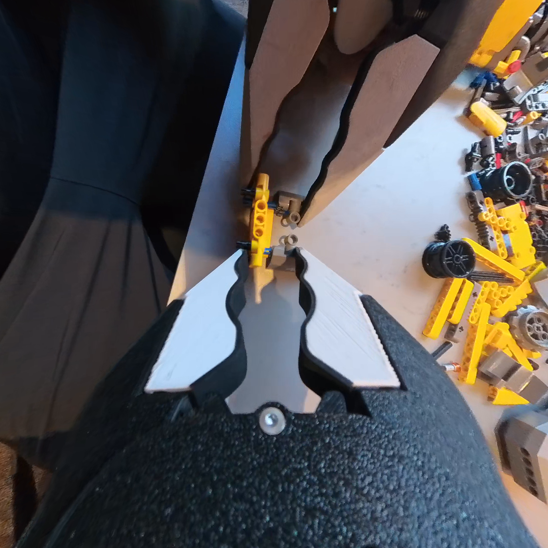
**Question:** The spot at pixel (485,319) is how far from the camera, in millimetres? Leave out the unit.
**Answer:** 196

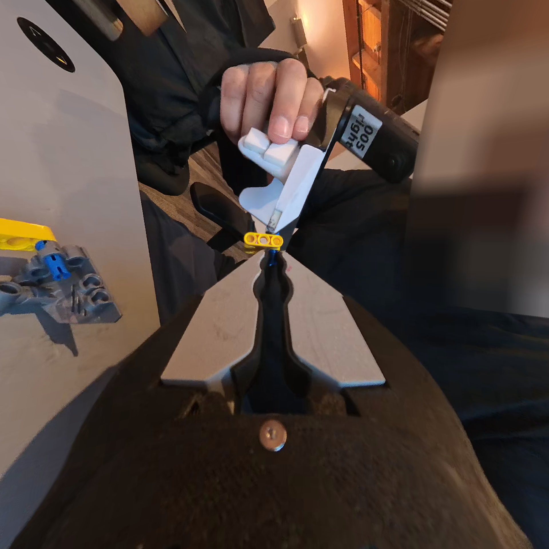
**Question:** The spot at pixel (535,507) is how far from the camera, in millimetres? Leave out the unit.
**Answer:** 194

